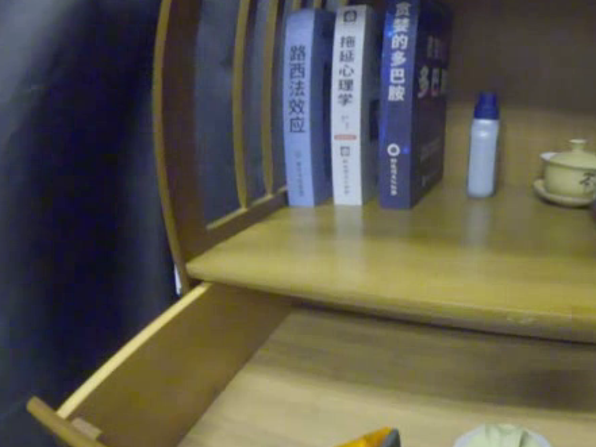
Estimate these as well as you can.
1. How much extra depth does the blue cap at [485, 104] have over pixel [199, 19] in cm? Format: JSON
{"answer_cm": 12.4}
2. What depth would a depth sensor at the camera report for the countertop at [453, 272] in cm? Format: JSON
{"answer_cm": 31.1}
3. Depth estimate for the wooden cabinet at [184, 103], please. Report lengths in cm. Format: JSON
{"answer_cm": 34.3}
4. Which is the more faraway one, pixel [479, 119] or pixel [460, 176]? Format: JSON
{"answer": "pixel [460, 176]"}
